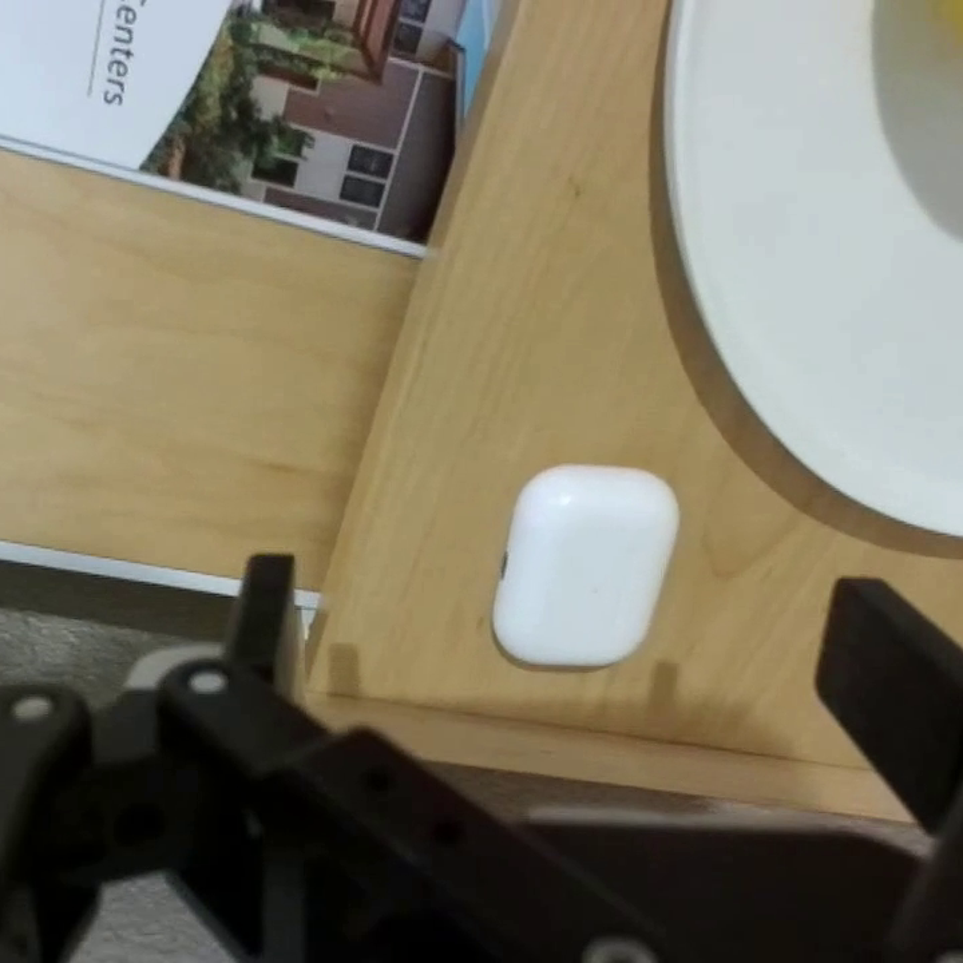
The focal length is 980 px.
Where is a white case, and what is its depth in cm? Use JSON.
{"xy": [587, 563], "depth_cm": 25.6}
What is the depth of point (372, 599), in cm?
27.8
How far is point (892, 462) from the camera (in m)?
0.262
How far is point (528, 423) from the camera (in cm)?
25.8
